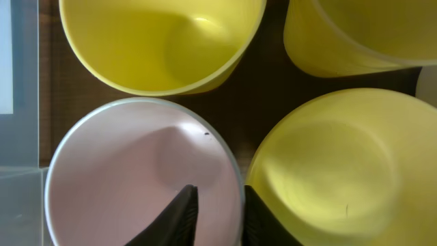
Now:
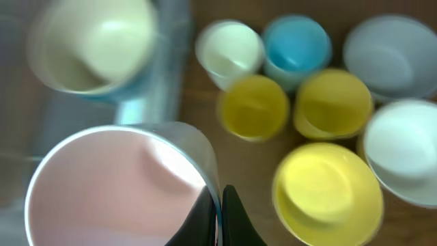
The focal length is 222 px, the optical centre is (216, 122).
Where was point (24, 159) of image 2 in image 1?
out of view
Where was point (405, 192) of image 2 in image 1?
out of view
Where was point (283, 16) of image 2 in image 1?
out of view
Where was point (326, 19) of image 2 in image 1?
out of view
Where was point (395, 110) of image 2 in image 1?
out of view
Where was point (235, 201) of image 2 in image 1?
on the gripper
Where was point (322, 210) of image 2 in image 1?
[337, 213]
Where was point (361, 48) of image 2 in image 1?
out of view
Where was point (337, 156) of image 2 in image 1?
[378, 112]
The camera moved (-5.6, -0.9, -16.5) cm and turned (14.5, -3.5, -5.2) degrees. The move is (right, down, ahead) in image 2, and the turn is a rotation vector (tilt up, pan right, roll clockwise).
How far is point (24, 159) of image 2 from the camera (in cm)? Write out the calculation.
Match in image 1: out of view, so can't triangulate
Estimated depth ≈ 36.9 cm
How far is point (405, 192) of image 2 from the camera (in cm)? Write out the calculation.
Match in image 1: out of view, so can't triangulate
Estimated depth ≈ 27.4 cm
